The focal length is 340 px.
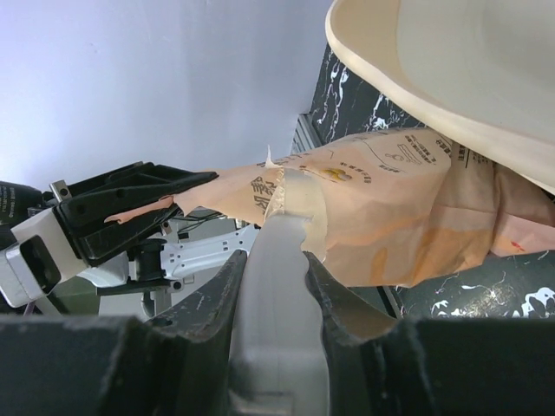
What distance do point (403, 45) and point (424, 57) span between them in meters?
0.02

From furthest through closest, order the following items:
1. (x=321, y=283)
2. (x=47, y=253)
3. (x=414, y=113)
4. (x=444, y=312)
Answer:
(x=444, y=312) → (x=47, y=253) → (x=414, y=113) → (x=321, y=283)

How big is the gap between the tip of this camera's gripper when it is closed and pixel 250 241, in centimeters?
44.6

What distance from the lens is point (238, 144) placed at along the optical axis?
0.83 m

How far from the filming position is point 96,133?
71.8 centimetres

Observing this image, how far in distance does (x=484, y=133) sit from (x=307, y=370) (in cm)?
14.6

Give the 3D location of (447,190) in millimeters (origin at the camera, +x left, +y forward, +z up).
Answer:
(-123, 248, 16)

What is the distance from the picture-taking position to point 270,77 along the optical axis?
2.332ft

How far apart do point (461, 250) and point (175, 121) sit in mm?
645

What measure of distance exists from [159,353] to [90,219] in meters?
0.27

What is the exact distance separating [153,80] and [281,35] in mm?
263

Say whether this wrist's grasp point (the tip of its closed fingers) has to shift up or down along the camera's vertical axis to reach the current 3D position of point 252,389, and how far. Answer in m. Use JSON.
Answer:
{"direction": "down", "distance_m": 0.021}

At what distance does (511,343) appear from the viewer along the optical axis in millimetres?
33

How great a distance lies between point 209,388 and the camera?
60 millimetres

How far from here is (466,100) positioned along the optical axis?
0.27 meters

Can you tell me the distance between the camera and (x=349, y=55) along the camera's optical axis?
0.25 metres

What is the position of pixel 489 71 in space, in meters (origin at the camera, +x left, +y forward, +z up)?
(-0.179, 0.289, 0.121)

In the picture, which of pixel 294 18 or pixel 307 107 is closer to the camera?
pixel 294 18

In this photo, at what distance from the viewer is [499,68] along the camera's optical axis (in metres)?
0.29

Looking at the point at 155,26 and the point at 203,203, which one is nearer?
the point at 203,203

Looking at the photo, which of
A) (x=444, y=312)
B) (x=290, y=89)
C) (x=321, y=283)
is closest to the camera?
(x=321, y=283)

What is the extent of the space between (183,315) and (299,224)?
0.296 feet

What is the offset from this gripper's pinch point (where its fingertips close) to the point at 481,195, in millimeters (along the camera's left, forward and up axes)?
(-150, 100, 31)

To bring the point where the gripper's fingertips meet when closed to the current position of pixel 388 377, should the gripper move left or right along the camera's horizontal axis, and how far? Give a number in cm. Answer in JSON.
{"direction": "right", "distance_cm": 1.6}

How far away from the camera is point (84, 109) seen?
2.204 ft

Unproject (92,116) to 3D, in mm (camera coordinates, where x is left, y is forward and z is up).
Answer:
(385, 687, 194)

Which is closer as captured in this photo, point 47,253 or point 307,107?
point 47,253
